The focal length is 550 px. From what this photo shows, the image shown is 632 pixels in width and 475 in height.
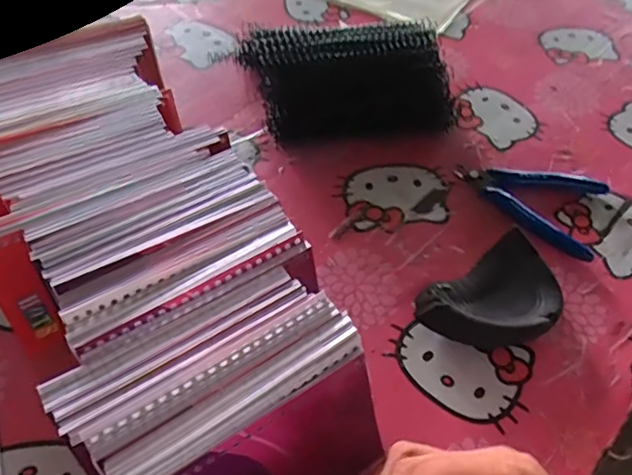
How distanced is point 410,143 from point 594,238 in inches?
6.53

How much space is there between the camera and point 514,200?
1.428ft

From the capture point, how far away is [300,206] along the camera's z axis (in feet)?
1.410

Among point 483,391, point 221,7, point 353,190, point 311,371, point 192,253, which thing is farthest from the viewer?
point 221,7

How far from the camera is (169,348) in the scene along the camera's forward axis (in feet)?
0.886

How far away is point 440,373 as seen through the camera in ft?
1.152

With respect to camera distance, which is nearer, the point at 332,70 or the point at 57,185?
the point at 57,185

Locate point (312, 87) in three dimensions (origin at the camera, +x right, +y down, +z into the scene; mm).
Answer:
(-3, -129, 477)

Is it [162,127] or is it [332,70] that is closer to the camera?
[162,127]

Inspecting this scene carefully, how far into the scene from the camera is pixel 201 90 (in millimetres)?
509

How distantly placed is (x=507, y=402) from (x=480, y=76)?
338mm

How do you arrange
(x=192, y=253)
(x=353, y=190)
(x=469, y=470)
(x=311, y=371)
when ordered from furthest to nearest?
(x=353, y=190) > (x=192, y=253) > (x=311, y=371) > (x=469, y=470)

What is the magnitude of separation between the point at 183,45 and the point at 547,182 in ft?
1.212

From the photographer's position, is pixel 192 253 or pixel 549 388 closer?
pixel 192 253

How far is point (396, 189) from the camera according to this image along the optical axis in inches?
17.64

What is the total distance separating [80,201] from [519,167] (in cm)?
34.5

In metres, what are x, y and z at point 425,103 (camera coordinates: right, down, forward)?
(0.095, -0.115, 0.475)

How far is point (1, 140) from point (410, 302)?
11.29 inches

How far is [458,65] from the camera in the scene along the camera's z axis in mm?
563

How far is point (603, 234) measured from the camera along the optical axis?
430 millimetres

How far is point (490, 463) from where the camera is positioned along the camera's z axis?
22.4 centimetres

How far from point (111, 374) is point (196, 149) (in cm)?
15.7

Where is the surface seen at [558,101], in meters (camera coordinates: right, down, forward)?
(0.231, -0.130, 0.526)
